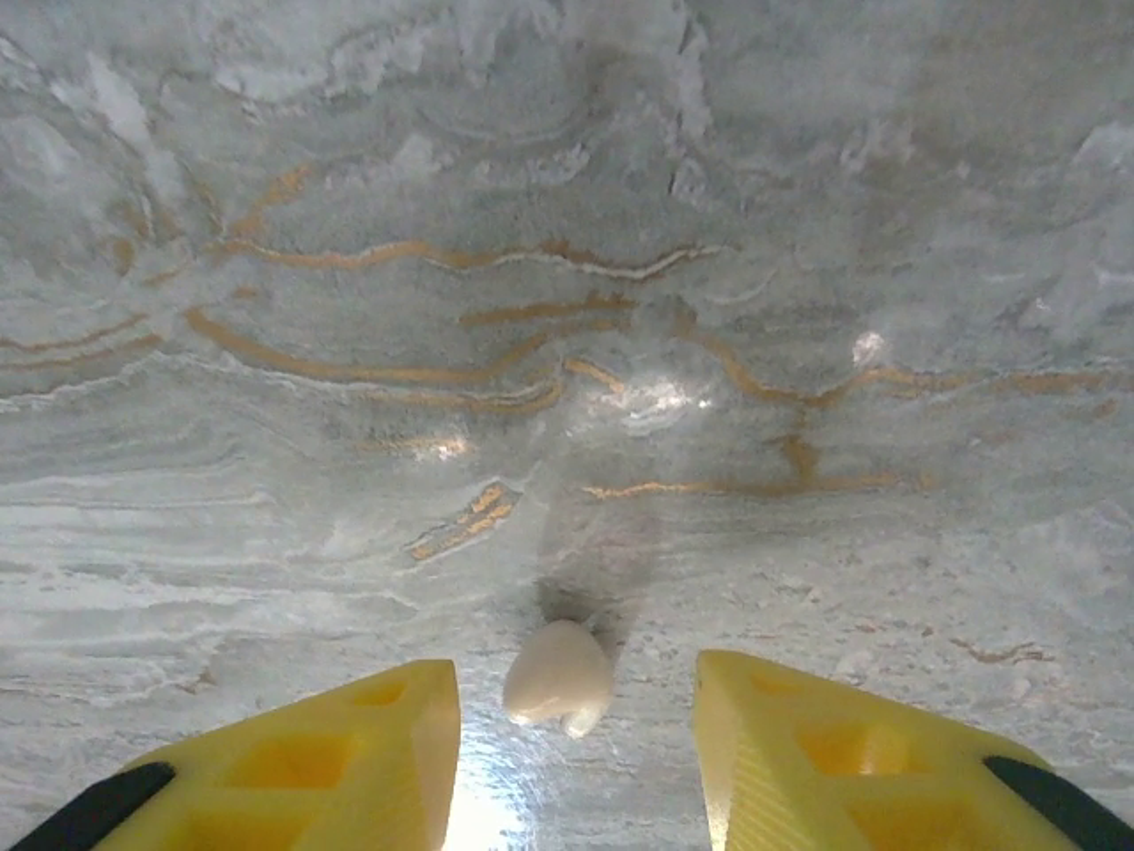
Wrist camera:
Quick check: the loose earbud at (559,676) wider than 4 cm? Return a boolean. False
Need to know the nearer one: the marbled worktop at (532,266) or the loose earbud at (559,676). The marbled worktop
